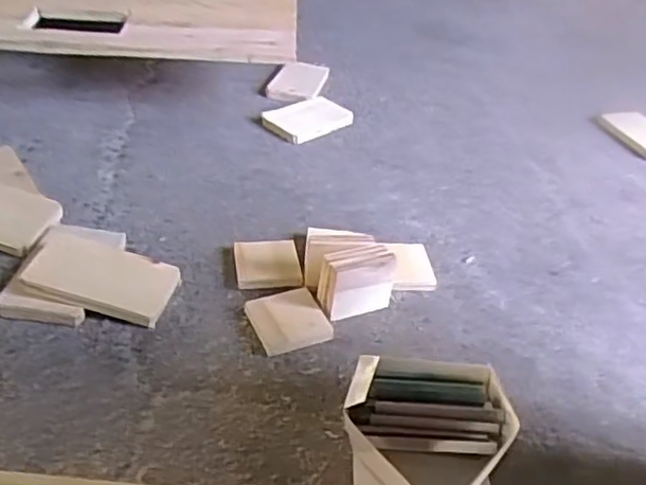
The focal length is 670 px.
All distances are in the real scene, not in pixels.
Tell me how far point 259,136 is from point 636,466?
68.3 centimetres

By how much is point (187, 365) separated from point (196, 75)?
25.06 inches

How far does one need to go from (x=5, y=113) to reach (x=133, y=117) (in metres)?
0.199

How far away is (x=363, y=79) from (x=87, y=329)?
27.91 inches

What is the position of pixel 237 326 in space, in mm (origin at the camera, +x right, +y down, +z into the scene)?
(-92, 90, 721)

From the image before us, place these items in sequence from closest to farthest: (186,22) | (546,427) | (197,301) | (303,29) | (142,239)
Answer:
(546,427) → (197,301) → (142,239) → (186,22) → (303,29)

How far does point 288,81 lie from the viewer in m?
1.140

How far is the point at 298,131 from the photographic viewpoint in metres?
1.034

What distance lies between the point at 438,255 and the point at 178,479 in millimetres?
425

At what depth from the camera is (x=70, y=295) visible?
0.699m

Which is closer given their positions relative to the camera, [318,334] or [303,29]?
[318,334]

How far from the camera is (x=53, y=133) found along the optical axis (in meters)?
1.008

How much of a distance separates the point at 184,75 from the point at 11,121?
289 millimetres

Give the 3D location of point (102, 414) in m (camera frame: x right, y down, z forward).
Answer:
(-0.204, 0.159, 0.621)

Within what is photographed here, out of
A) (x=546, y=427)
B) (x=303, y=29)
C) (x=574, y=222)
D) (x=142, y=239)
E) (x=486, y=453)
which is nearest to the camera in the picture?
(x=486, y=453)

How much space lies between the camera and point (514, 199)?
0.964 m

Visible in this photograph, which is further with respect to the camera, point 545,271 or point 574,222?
point 574,222

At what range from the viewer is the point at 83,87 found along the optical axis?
1.115 metres

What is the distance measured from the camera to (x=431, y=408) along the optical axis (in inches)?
23.46

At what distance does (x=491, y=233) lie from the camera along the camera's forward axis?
2.928ft

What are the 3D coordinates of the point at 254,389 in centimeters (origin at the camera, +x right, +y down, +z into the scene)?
(-6.7, 14.4, 65.9)

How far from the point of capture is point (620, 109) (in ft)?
4.015

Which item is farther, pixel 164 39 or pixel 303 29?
pixel 303 29
